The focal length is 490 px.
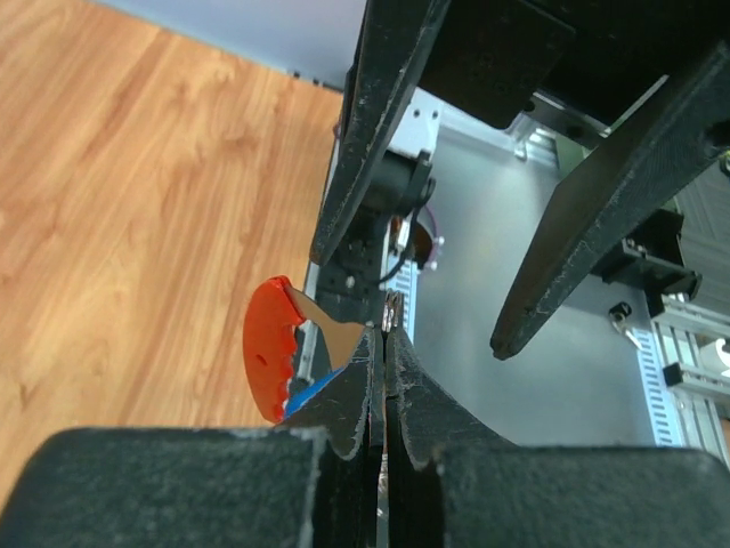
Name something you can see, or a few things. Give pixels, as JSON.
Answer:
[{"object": "blue-headed key", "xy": [309, 391]}, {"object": "thin silver keyring", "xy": [391, 309]}, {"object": "red-headed key", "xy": [269, 348]}]

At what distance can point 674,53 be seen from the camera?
4.99 inches

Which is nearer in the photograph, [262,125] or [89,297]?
[89,297]

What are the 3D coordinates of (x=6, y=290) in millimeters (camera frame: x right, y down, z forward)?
(-316, 15, 446)

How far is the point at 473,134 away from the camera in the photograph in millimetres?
794

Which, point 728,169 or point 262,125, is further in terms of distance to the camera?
point 728,169

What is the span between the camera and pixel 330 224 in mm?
139

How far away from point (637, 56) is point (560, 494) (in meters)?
0.14

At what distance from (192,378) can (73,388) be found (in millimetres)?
94

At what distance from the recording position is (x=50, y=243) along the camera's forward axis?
479mm

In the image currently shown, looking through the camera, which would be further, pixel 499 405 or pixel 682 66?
pixel 499 405

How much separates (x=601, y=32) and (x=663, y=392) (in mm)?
653

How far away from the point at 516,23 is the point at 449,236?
524mm

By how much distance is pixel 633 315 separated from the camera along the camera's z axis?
0.70 metres

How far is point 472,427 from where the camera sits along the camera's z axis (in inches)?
3.05

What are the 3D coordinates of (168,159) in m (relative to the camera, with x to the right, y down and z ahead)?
(-0.224, -0.131, 0.573)

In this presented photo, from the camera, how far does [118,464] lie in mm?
32

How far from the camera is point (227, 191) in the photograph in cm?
57.8
